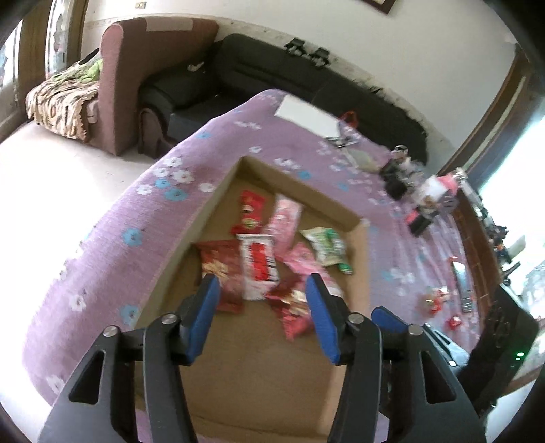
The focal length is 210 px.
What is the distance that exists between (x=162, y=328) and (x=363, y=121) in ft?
5.391

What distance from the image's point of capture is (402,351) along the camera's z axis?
0.057 m

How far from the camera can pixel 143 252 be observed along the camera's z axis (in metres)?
0.182

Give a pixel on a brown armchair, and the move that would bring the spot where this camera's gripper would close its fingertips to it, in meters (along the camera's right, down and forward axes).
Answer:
(136, 85), offset (-0.728, -0.833, 0.721)

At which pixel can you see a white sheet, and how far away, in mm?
(308, 115), 545 mm

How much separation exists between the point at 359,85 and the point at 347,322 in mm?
1776

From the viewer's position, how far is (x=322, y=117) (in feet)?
1.890

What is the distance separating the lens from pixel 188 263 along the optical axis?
0.198 m

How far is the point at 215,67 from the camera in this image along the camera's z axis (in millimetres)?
1194

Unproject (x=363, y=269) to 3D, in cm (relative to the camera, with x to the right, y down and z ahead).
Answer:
(13.1, 5.8, 24.3)

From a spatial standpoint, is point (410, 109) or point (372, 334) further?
point (410, 109)

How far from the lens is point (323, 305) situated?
88 millimetres

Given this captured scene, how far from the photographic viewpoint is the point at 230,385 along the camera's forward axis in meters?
0.144

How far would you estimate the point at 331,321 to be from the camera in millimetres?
77

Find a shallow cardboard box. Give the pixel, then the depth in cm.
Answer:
(262, 361), 16.7 cm

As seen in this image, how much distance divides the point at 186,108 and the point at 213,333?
3.995ft

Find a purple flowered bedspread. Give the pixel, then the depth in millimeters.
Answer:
[112,245], 172 millimeters

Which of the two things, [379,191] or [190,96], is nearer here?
[379,191]

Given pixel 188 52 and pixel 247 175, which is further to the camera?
pixel 188 52

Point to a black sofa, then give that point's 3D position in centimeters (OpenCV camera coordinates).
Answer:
[272,68], at (7.3, -108.8, 118.3)

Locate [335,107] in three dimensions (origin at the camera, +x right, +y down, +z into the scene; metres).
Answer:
(0.521, -0.821, 1.263)

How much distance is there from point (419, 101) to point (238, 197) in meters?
1.867
